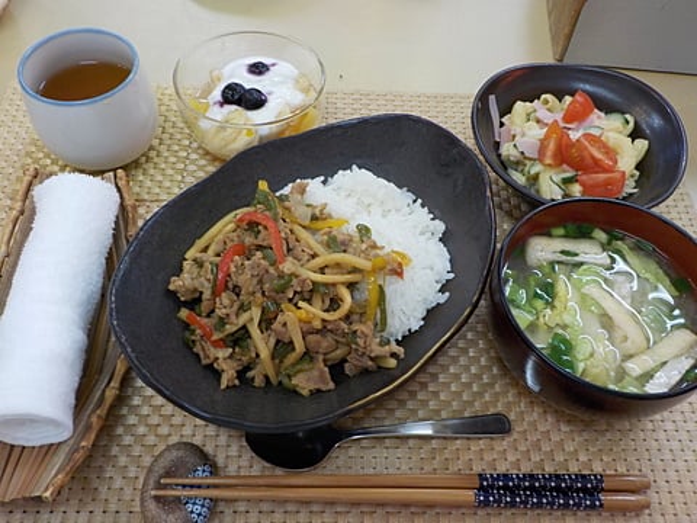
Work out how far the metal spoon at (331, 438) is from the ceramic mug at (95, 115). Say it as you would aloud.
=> two hundred twenty-two millimetres
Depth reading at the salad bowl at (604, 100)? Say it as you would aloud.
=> six hundred eleven millimetres
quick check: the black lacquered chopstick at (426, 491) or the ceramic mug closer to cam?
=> the black lacquered chopstick
